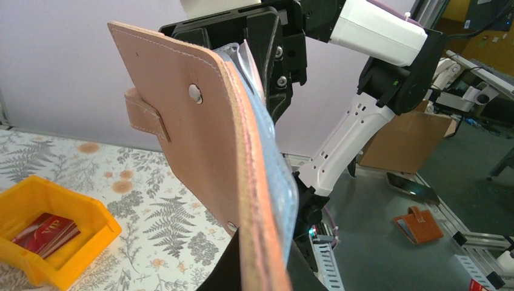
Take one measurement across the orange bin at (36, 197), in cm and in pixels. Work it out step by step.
Physical size ≈ 18.5 cm
Opposite edges: (7, 190), (87, 266)
Apparent size = √((87 − 7)² + (266 − 190)²) = 110 px
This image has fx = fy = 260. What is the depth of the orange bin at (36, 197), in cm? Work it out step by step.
Distance from the camera = focal length × physical size / apparent size = 260 × 18.5 / 110 = 43.7 cm
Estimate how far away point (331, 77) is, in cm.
72.9
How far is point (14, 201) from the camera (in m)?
0.436
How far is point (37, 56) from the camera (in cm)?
63.5
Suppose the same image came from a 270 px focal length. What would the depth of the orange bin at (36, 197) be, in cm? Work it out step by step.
Distance from the camera = focal length × physical size / apparent size = 270 × 18.5 / 110 = 45.4 cm
